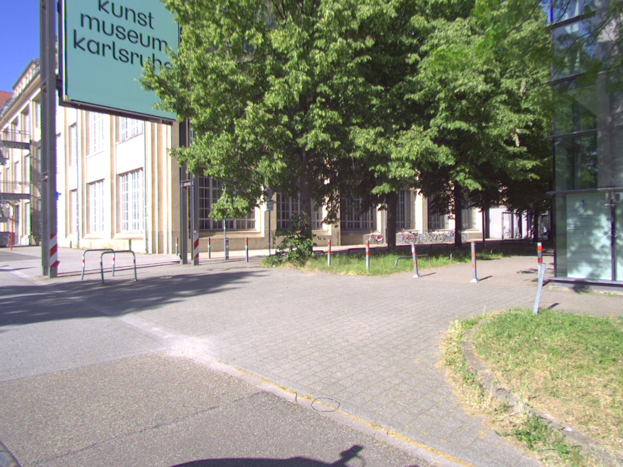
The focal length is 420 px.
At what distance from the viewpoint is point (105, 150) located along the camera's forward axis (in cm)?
2810

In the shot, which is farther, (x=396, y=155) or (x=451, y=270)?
(x=451, y=270)

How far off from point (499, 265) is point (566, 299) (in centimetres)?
742

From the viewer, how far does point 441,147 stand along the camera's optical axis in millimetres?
14422

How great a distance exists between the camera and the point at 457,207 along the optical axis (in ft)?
72.5

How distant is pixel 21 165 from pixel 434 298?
53886 millimetres

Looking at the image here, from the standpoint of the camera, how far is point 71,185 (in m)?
34.1

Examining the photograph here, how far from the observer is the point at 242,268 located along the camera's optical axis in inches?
588

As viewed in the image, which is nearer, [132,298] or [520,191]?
[132,298]

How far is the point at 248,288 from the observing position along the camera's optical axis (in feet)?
33.8

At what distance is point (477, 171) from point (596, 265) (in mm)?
7315

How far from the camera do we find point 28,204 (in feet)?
153

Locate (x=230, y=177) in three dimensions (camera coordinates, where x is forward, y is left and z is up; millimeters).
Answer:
(11830, 2310, 1553)

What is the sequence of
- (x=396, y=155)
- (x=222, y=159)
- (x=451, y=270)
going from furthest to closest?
(x=451, y=270) > (x=396, y=155) > (x=222, y=159)

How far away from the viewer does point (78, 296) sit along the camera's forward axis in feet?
32.4

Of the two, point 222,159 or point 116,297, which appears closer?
point 116,297

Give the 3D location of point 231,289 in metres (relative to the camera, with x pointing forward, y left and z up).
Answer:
(10.24, 1.94, -1.33)

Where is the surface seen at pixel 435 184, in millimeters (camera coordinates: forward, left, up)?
(19943, -5928, 2286)

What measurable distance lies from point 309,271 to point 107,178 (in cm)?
1879

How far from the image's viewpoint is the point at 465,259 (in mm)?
16807

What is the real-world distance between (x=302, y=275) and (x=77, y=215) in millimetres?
24746

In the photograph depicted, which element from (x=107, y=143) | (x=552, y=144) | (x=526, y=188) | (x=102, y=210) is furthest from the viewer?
(x=102, y=210)

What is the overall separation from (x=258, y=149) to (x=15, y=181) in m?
54.1
